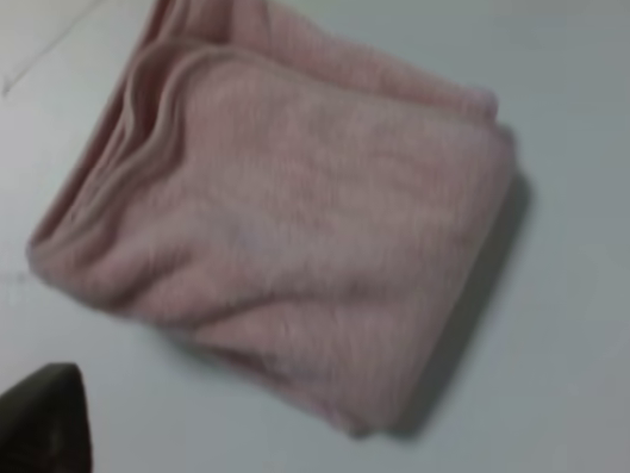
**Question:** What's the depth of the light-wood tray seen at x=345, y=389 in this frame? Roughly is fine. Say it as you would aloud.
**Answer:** not in view

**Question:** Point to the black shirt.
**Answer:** not in this picture

**Question:** Tell me how far it is between the point at x=205, y=92 and the point at x=4, y=260. Roughly is fine. Say it as you would aloud.
**Answer:** fourteen centimetres

**Question:** Where in the image can you see the towel?
**Answer:** x=279, y=206

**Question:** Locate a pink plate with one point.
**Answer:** no pink plate in this image

